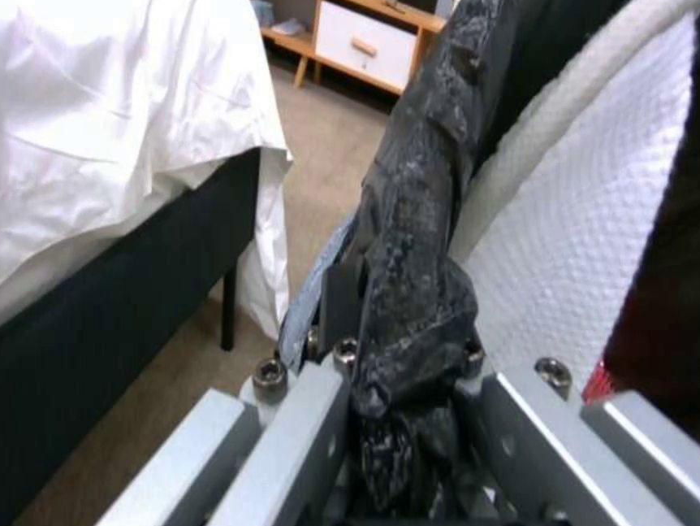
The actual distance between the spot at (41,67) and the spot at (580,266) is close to 36.1 cm.
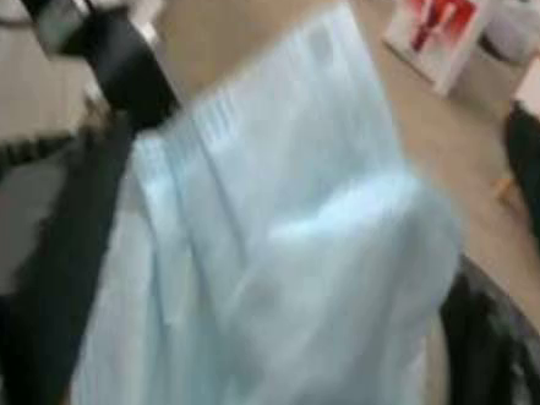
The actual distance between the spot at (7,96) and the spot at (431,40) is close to 212.8 cm.
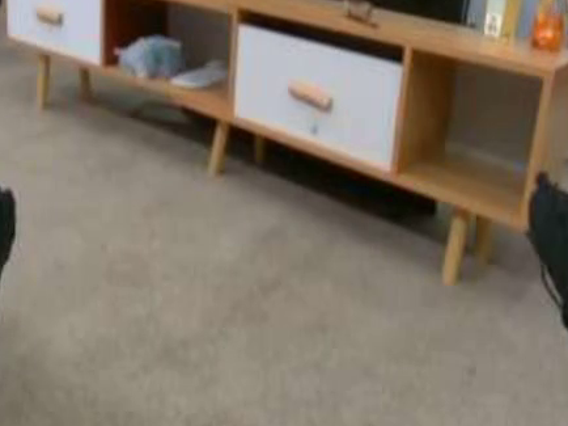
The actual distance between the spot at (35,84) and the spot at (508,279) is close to 171.2 cm.
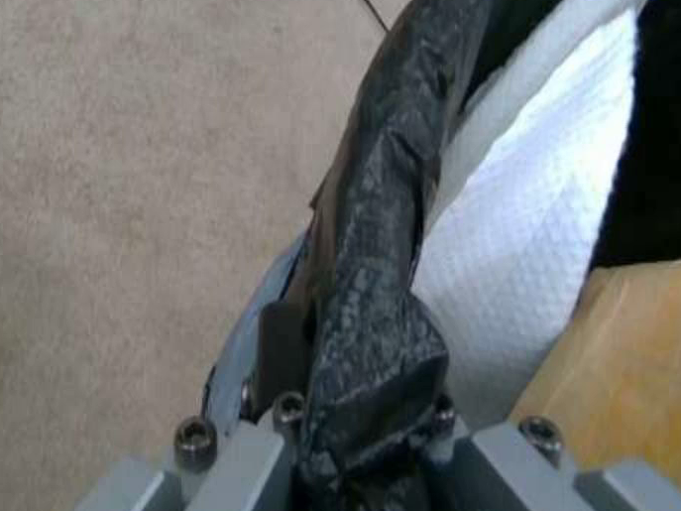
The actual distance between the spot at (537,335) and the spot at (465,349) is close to 2.1 cm.
